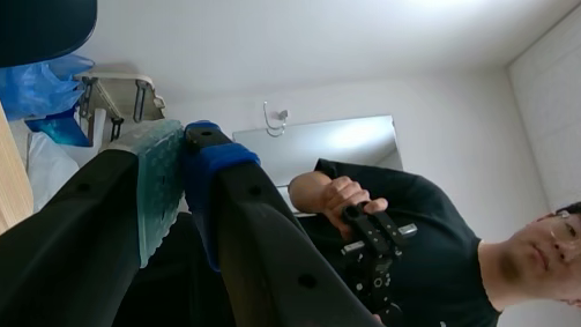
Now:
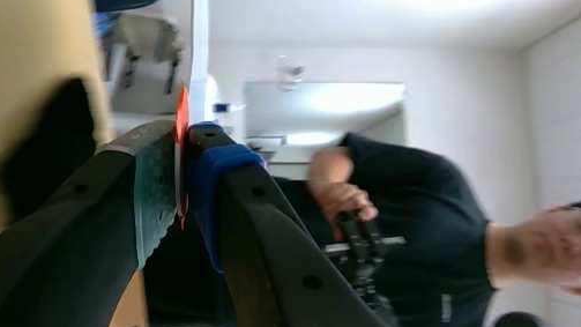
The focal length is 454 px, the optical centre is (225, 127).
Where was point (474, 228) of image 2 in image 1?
[463, 247]
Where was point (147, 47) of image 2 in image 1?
[128, 109]
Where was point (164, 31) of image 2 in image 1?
[142, 90]
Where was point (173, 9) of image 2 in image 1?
[148, 70]
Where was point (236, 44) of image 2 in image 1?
[218, 96]
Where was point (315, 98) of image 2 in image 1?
[305, 141]
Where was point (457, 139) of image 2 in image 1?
[456, 164]
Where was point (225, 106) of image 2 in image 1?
hidden
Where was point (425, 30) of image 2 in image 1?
[403, 59]
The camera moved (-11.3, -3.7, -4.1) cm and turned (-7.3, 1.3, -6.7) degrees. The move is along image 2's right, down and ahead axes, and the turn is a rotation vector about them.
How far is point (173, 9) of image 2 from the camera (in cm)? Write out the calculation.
Same point in image 1: (148, 70)
Lens distortion: small
With the camera's turn undone = (148, 70) rotated by (7.3, -1.3, 6.7) degrees = (146, 0)
Disparity in x = 146 − 173 = -27 px
Pixels from centre = 146 − 225 = -79 px
Depth = (focal length × move right − pixels from centre × move ahead) ÷ disparity = (454 × (-11.3) − (-79) × (-4.1)) ÷ (-27) = (-5130.2 − 323.9) ÷ (-27) = -5454.1 ÷ (-27) = 202.0 cm
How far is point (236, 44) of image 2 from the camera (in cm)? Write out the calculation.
Same point in image 1: (218, 96)
Lens distortion: small
With the camera's turn undone = (218, 96) rotated by (7.3, -1.3, 6.7) degrees = (215, 36)
Disparity in x = 215 − 236 = -21 px
Pixels from centre = 215 − 225 = -10 px
Depth = (focal length × move right − pixels from centre × move ahead) ÷ disparity = (454 × (-11.3) − (-10) × (-4.1)) ÷ (-21) = (-5130.2 − 41) ÷ (-21) = -5171.2 ÷ (-21) = 246.2 cm
